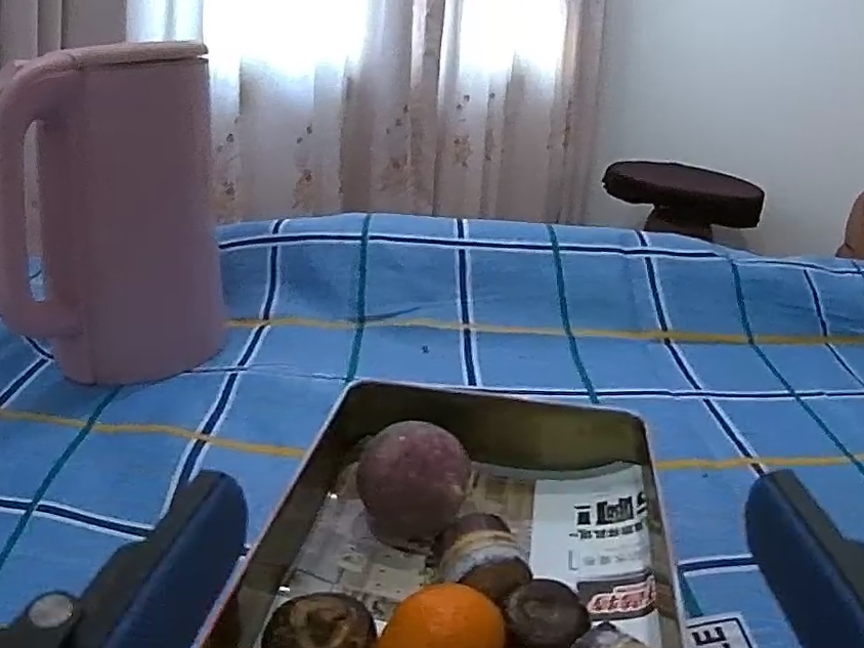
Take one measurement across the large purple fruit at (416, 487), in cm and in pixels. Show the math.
True size ≈ 5.1 cm
Endpoints: (356, 457), (461, 510)
Size in the image = √((461 - 356)² + (510 - 457)²) = 118 px
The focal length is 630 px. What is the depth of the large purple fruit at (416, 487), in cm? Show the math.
Distance from the camera = focal length · true size / size in the image = 630 · 5.1 / 118 = 27.2 cm
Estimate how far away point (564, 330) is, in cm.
47.8
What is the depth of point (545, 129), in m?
2.24
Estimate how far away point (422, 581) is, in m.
0.25
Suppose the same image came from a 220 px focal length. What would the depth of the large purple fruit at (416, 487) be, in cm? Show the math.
Distance from the camera = focal length · true size / size in the image = 220 · 5.1 / 118 = 9.5 cm
